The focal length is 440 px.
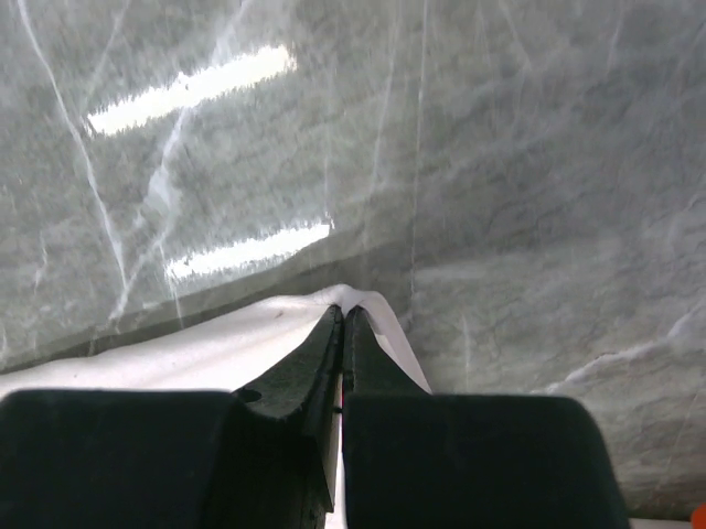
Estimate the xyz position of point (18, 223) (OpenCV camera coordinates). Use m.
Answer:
(-0.138, -0.016, 0.172)

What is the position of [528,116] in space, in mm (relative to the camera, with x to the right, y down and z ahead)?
(52, -46, 135)

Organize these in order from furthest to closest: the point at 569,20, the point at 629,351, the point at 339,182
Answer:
the point at 629,351 → the point at 339,182 → the point at 569,20

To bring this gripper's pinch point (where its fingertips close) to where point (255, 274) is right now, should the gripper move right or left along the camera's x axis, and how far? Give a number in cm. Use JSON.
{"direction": "left", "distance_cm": 3.7}

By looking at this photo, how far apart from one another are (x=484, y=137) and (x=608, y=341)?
0.098 metres

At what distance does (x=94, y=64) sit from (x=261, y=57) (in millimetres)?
56

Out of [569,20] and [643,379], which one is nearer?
[569,20]

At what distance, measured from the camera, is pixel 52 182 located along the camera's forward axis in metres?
0.162

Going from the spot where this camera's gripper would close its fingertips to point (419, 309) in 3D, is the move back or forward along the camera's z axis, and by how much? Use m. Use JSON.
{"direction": "forward", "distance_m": 0.023}

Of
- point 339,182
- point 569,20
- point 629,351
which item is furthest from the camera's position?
point 629,351

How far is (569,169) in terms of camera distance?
141mm

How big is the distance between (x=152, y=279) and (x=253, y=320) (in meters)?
0.046

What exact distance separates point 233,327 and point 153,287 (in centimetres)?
3.8

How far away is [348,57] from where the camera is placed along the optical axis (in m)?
0.132

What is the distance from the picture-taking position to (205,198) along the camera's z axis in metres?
0.159

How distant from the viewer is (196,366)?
0.187m

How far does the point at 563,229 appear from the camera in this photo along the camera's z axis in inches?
5.95

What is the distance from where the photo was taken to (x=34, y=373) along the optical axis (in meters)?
0.206

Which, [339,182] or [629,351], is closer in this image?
[339,182]

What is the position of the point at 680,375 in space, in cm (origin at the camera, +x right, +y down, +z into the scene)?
(13.1, 4.6, 17.6)

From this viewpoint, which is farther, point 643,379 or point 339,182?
point 643,379

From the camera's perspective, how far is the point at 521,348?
177mm

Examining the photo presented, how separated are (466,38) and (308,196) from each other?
0.071 meters

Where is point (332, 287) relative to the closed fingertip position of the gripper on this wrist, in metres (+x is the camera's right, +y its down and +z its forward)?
(-0.006, -0.009, 0.022)

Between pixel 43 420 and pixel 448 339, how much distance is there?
0.159 meters

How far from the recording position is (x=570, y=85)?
129 mm

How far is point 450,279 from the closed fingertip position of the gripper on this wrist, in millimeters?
44
